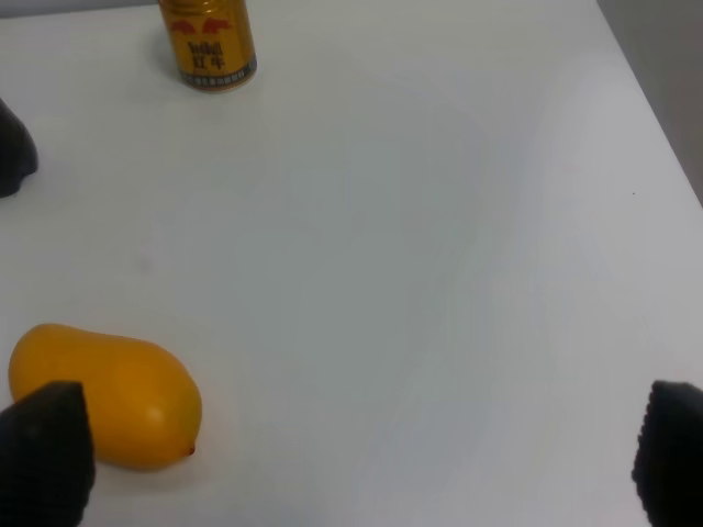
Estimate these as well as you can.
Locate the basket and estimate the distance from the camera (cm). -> Not visible.
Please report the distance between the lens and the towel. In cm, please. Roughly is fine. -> No towel in this image.
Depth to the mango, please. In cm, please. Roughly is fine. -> Roughly 34cm.
